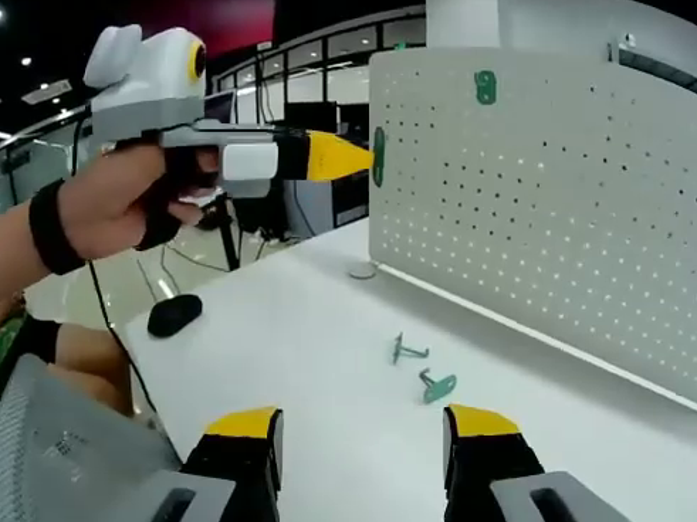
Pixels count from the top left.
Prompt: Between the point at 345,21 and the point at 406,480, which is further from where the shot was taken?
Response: the point at 345,21

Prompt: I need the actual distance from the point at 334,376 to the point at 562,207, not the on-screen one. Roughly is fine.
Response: about 0.33 metres

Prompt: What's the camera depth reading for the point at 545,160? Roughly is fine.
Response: about 0.28 metres

